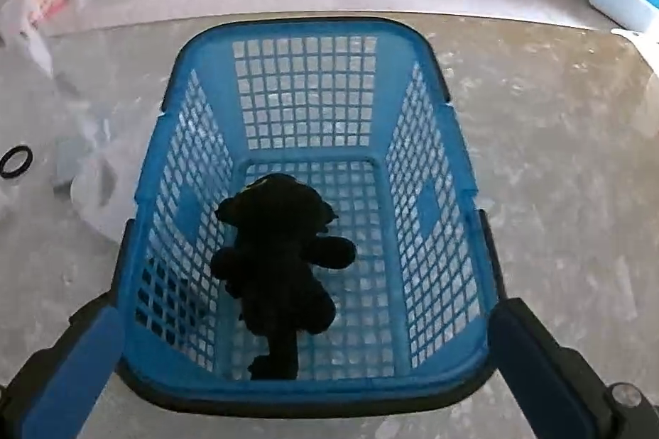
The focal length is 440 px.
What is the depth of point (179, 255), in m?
0.257
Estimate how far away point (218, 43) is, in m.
0.308
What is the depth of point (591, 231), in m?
0.351
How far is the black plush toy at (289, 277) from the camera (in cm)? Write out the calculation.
Physical span ≈ 11.1 cm
Endpoints: (253, 182), (311, 334)
Apparent span = √((311 − 253)² + (334 − 182)²) = 163 px
Distance from the camera = focal length × physical span ÷ apparent span = 440 × 11.1 ÷ 163 = 30.0 cm
